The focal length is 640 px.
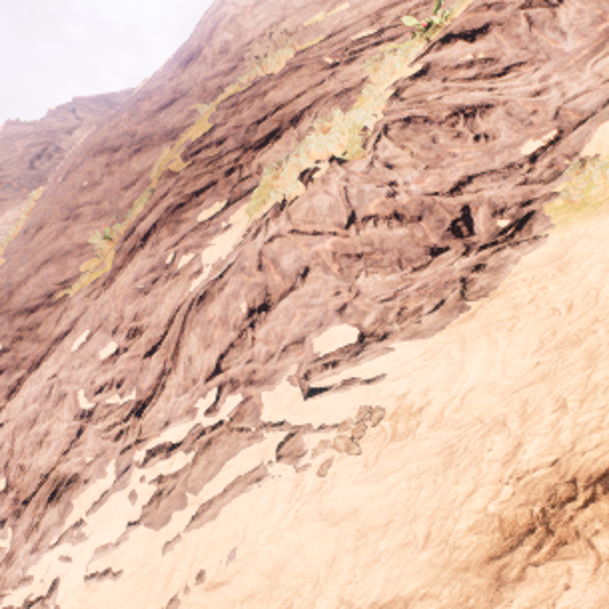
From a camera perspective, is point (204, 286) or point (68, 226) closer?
point (204, 286)

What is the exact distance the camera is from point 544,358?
3929 mm

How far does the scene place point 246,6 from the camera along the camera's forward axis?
52.8ft

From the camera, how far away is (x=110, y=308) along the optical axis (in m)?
10.1

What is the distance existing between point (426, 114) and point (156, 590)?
18.1 ft

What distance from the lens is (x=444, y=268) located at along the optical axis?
600cm

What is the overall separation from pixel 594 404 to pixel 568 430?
0.16 metres

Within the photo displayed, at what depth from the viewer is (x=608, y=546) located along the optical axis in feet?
6.82

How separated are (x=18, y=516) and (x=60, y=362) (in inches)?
104

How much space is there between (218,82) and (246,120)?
14.2 ft

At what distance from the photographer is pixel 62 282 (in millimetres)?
13215

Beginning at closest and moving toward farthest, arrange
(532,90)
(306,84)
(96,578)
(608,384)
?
(608,384)
(96,578)
(532,90)
(306,84)

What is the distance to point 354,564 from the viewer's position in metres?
3.51

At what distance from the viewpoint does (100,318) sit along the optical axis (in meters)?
10.2

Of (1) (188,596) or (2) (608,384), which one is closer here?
(2) (608,384)

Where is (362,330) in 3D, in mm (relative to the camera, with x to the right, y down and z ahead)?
(513, 264, 5870)

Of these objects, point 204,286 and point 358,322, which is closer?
point 358,322

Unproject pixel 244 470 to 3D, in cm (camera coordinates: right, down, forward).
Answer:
(-53, 145, 539)

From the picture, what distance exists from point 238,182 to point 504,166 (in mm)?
4620

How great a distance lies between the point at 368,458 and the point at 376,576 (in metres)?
1.34

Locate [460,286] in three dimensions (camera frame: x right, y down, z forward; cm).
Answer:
(132, -12, 564)

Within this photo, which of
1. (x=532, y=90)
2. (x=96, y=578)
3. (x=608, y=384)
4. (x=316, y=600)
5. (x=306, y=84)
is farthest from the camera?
(x=306, y=84)

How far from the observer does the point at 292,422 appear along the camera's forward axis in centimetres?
546
